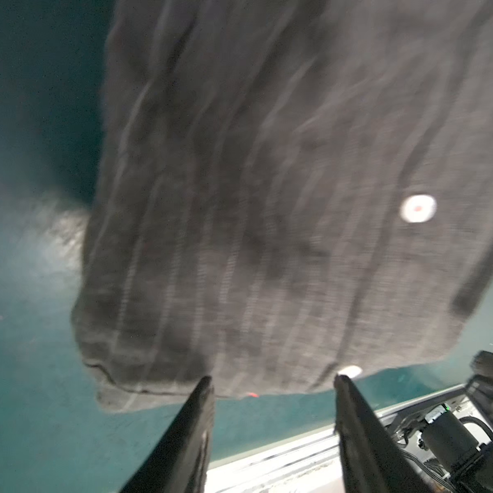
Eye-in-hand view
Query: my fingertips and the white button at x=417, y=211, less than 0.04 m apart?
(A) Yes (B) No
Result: (B)
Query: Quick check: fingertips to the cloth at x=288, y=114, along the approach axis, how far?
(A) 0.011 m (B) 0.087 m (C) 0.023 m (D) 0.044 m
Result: (C)
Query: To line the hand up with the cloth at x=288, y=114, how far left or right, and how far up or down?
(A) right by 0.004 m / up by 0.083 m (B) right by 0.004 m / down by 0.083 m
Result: (A)
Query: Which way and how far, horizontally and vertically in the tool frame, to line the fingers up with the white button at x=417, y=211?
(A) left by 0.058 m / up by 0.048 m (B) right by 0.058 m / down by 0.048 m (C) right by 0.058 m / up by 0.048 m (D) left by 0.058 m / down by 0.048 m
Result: (C)
